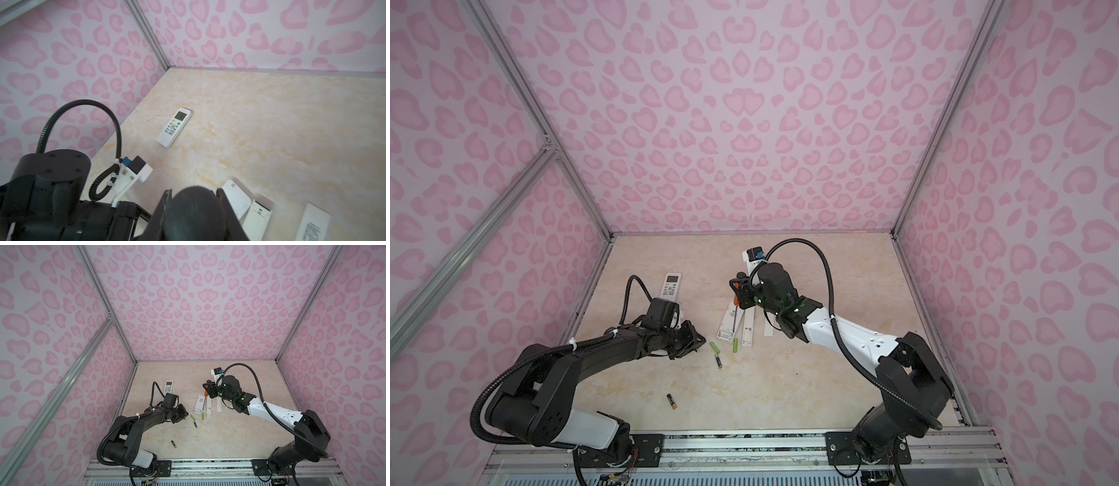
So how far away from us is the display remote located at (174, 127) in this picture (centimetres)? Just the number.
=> 41.7
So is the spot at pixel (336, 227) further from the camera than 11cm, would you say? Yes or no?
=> Yes.
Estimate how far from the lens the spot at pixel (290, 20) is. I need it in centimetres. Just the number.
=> 32.9
